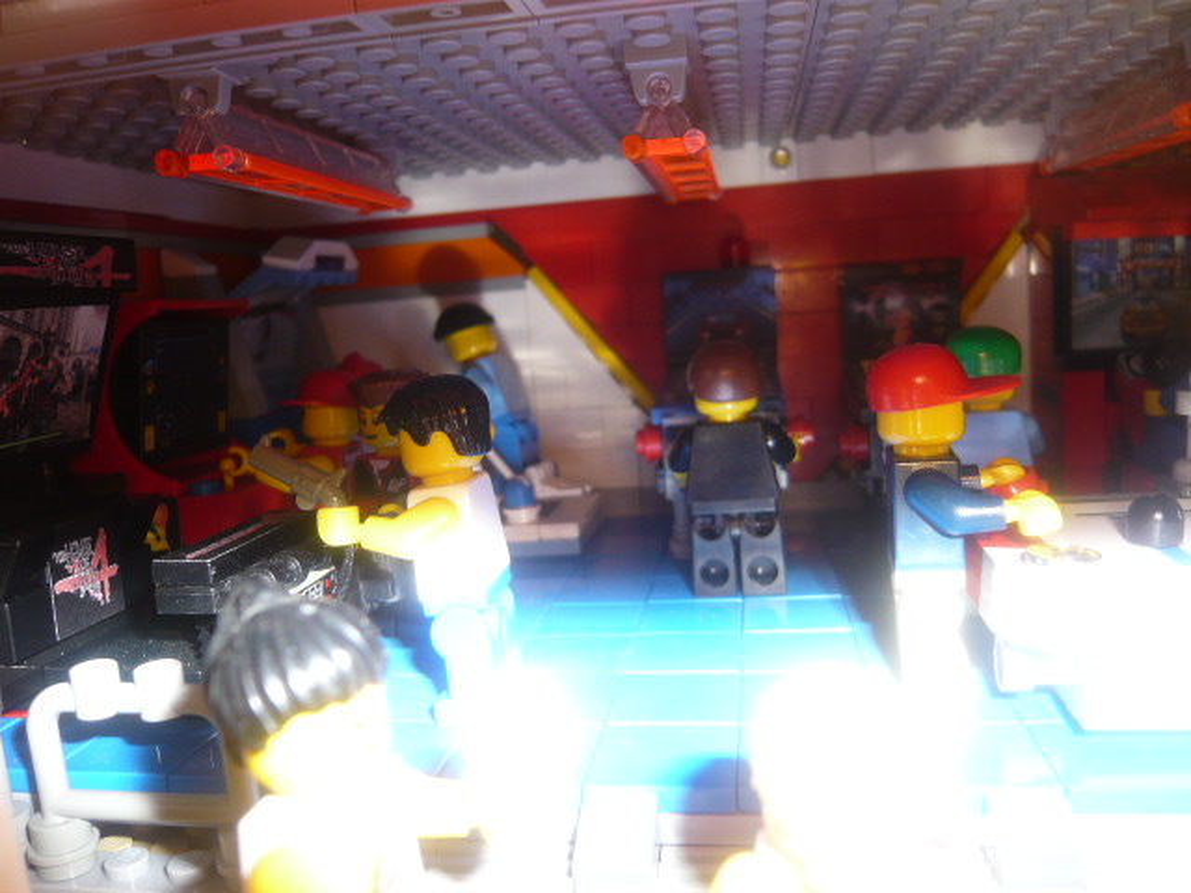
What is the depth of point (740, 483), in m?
0.16
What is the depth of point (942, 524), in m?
0.11
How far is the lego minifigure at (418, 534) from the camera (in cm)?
12.8
